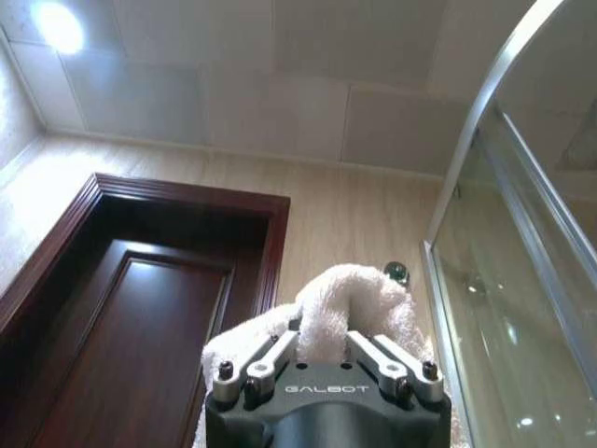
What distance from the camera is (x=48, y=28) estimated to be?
1135 mm

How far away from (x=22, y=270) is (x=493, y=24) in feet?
5.190

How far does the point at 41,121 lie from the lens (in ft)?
4.406

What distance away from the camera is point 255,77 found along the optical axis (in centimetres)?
117.3

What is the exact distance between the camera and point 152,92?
4.053 feet

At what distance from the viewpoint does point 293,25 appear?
107.0cm

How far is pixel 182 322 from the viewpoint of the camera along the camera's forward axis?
963 mm

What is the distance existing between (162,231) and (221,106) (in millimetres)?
441

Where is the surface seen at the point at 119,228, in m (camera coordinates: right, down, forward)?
(-0.707, -0.008, 1.162)

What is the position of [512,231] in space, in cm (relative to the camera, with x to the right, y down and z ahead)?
(44.9, 0.2, 66.0)

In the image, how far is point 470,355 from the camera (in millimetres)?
797

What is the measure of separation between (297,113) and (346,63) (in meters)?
0.243

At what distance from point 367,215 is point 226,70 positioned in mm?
684

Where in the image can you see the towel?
[350,312]

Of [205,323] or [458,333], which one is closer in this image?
[458,333]

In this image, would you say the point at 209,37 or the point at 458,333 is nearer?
the point at 458,333

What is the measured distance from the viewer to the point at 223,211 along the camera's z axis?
1.105 m

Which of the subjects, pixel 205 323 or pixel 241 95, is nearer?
pixel 205 323
